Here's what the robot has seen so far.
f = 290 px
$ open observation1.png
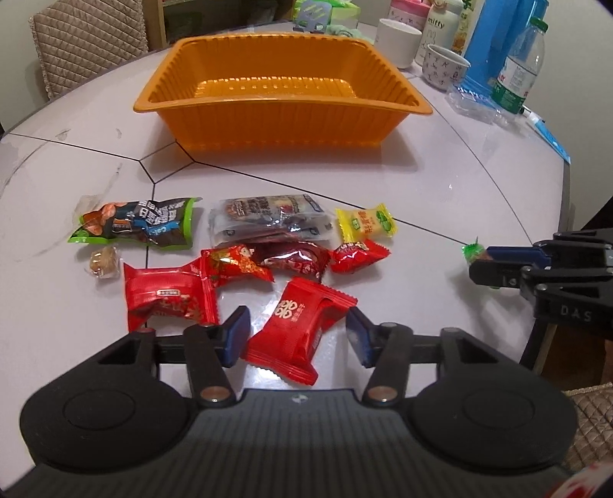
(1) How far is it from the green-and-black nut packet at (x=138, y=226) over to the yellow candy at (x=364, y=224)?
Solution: About 17.3 centimeters
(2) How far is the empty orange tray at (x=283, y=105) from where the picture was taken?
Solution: About 22.4 centimeters
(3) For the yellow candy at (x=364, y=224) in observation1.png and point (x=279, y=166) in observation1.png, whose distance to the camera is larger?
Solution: Point (x=279, y=166) in observation1.png
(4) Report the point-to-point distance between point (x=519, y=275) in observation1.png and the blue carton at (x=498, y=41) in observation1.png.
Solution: About 48.3 centimeters
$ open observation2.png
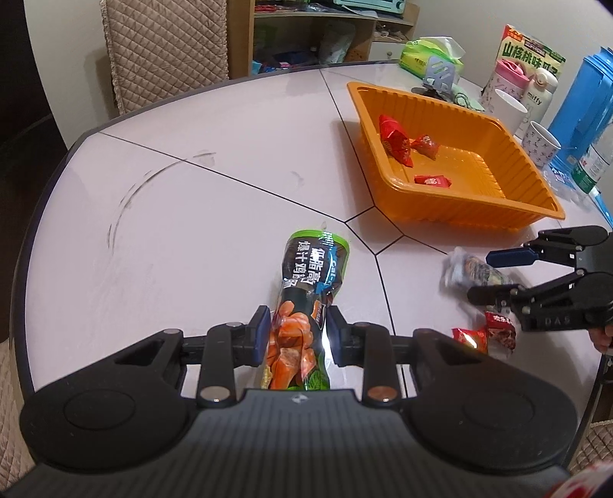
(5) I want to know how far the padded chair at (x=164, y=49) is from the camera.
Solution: About 73.0 centimeters
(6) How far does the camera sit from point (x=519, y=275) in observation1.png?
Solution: About 14.7 centimeters
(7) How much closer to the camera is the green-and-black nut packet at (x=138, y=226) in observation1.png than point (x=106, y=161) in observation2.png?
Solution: 11.4 centimeters
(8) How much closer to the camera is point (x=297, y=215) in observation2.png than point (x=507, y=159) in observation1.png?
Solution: 5.7 centimeters
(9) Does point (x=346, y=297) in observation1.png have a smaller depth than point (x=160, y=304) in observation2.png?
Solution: Yes
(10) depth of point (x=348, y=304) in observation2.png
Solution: About 23.1 centimeters
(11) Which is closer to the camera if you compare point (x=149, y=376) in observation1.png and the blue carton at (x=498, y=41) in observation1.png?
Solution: Point (x=149, y=376) in observation1.png
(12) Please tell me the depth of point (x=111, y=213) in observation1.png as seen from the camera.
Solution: About 18.3 centimeters
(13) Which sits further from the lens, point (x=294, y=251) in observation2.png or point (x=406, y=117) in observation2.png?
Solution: Point (x=406, y=117) in observation2.png
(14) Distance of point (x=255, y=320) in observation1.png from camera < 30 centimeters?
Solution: Yes
